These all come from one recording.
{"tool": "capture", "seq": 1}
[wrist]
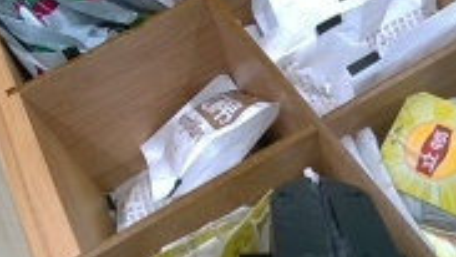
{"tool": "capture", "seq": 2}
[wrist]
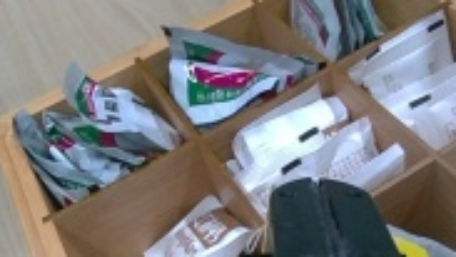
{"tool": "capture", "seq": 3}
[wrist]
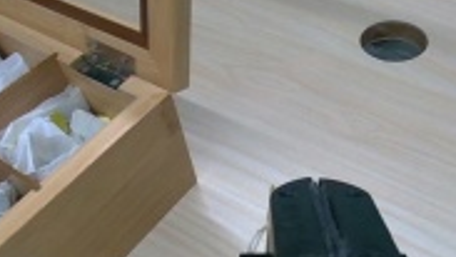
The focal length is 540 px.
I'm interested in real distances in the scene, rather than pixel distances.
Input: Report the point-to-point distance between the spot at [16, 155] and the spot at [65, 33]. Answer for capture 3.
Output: 8.7 cm.
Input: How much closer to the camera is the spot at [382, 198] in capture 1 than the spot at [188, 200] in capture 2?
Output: 14.2 cm.
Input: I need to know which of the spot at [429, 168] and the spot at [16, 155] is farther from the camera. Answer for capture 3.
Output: The spot at [429, 168].
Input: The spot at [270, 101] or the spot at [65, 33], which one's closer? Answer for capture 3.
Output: The spot at [65, 33].
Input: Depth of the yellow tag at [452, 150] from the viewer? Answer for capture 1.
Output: 13.9 cm.
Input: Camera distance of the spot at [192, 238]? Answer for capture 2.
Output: 22.5 cm.
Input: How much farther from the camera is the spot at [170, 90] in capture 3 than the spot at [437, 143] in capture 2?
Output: 5.4 cm.
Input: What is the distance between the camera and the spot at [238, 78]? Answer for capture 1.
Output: 19.6 cm.
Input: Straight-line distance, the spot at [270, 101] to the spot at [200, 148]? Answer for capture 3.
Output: 6.1 cm.
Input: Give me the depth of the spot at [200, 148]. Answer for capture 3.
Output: 35.7 cm.
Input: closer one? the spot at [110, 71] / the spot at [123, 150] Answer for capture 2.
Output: The spot at [123, 150].
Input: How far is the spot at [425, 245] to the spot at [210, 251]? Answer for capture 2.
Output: 8.0 cm.
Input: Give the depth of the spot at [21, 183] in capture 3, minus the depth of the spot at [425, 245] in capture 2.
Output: 7.7 cm.
